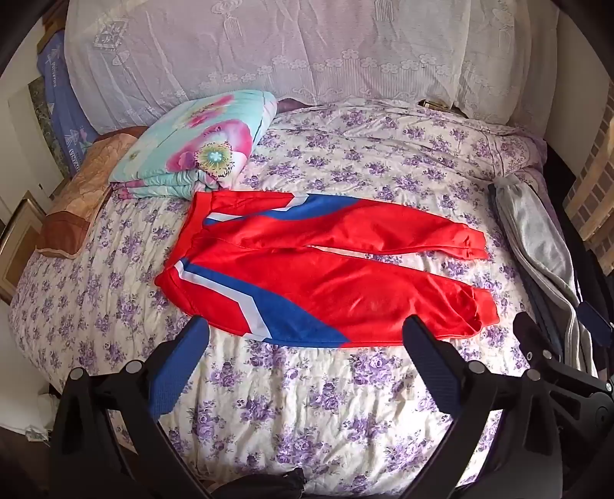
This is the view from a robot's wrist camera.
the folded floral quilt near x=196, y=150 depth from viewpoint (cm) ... 46
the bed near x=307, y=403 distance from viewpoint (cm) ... 28
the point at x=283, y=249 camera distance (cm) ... 42
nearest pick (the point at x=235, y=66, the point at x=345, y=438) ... point at x=345, y=438
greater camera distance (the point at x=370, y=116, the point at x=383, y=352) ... point at x=370, y=116
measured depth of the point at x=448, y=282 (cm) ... 37
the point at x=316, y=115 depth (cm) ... 65
